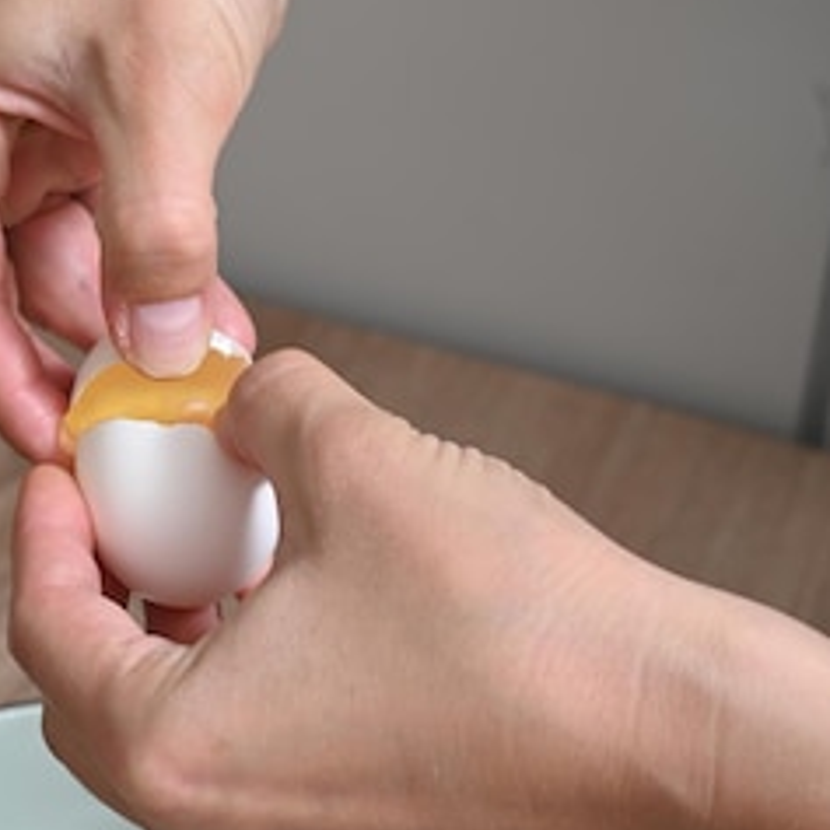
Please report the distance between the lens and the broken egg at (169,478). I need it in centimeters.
92.7cm
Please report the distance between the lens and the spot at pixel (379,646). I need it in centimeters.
85.5cm
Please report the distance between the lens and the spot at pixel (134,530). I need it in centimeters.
93.3cm
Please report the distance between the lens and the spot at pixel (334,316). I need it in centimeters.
127.1cm
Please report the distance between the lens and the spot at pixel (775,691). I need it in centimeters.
83.8cm
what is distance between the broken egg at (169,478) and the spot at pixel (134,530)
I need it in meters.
0.015m
